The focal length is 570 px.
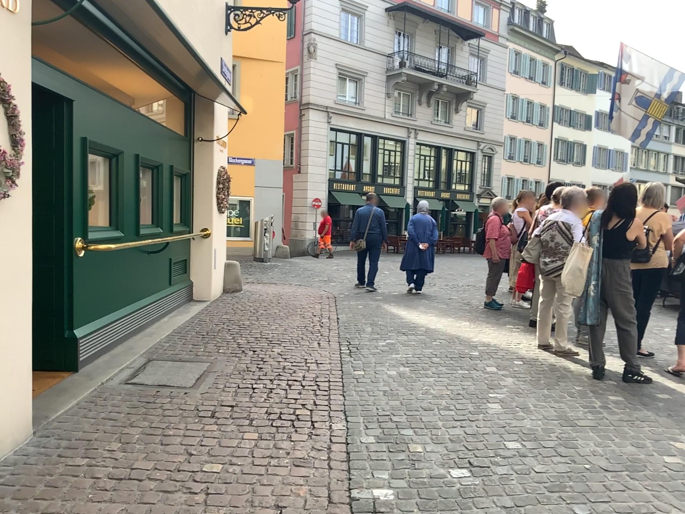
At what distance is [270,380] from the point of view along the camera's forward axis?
4.47 m

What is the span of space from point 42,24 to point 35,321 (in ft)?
7.16

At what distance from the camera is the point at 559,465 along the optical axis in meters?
2.98

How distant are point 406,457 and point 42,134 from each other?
3.28 metres

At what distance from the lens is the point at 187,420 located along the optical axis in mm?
3547

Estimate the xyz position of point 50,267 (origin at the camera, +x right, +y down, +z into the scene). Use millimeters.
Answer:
(-2119, 77, 4223)

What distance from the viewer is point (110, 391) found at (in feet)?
13.2

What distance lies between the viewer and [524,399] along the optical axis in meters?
4.05

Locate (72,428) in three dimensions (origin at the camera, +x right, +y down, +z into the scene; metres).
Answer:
(-1.54, 1.00, 3.32)

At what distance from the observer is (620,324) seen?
15.1 ft

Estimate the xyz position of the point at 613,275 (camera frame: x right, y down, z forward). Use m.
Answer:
(2.21, 0.15, 4.56)

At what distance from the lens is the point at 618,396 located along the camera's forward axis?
414 cm

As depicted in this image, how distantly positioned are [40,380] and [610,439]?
12.5ft

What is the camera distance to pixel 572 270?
4.86 m

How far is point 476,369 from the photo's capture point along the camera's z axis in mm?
4812

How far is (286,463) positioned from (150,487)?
71cm

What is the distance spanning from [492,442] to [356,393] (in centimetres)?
122

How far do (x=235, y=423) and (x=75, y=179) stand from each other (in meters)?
2.21
